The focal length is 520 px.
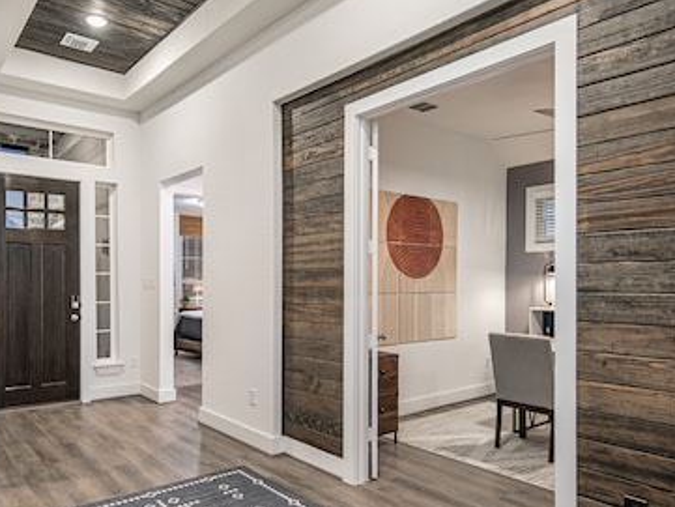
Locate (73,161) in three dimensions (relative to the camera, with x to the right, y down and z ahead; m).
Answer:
(-2.78, -0.97, 5.17)

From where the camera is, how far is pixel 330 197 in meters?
3.57

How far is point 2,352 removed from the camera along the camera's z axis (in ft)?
14.7

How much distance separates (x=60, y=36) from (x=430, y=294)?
4226 millimetres

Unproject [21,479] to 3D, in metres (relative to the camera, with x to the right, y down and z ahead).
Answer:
(-2.02, 1.45, 2.95)

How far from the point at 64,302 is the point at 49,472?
2.26 meters

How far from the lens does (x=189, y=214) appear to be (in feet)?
32.2

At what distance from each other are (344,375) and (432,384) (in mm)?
2321

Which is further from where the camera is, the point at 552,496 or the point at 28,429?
the point at 28,429

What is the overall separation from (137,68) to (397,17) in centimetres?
305

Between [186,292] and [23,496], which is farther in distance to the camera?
[186,292]

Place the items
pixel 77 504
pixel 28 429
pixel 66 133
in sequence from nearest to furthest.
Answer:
pixel 77 504
pixel 28 429
pixel 66 133

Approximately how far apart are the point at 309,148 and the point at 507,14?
1.47m

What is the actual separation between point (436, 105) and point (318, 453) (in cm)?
320

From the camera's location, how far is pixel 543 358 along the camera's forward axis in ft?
12.8

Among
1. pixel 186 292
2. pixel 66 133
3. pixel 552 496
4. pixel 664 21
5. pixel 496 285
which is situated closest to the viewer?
pixel 664 21

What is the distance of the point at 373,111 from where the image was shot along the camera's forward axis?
10.9 ft

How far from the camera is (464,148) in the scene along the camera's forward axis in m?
6.04

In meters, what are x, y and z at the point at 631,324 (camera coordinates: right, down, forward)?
(1.12, 0.29, 2.26)

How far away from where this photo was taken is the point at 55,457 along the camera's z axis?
337 centimetres

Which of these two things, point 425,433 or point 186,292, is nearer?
point 425,433

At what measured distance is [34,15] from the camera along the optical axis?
396 cm

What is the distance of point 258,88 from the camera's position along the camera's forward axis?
403 centimetres
